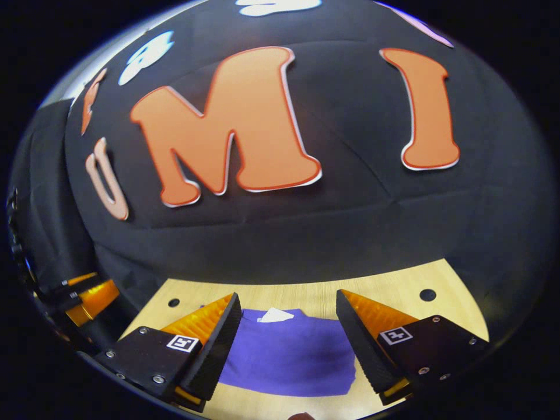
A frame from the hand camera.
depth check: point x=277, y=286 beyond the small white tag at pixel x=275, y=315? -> yes
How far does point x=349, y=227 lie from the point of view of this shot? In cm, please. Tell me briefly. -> Somewhere near 37.7cm.
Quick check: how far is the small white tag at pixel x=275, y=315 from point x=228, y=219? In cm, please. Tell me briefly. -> About 31.7cm apart.
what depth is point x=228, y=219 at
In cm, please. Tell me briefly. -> The camera is 39.3cm from point x=228, y=219.
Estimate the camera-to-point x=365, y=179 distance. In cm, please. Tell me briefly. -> Estimated at 30.7cm.
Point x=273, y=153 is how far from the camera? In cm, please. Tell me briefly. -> Somewhere near 29.2cm.
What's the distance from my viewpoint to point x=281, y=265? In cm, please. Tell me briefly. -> Point x=281, y=265 sits about 48.1cm away.
